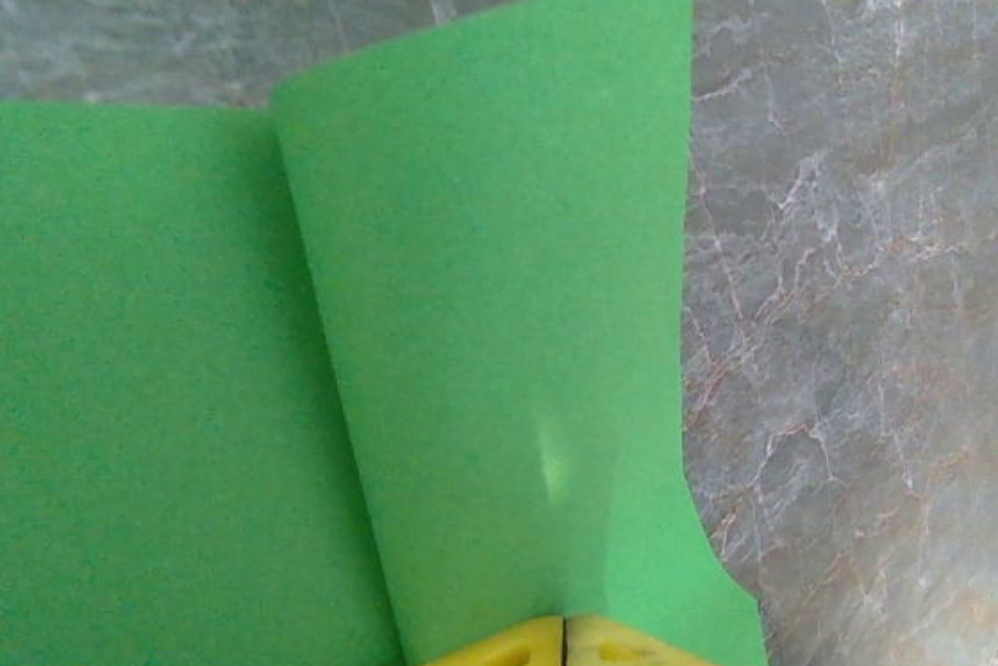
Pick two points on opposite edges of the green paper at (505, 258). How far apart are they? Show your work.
Actual span ≈ 7.0 cm
Opposite edges: (479, 16), (544, 612)
Span in the image = √((544 - 479)² + (612 - 16)²) = 600 px
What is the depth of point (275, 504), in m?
0.067
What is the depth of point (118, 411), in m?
0.057
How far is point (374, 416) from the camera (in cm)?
7.1
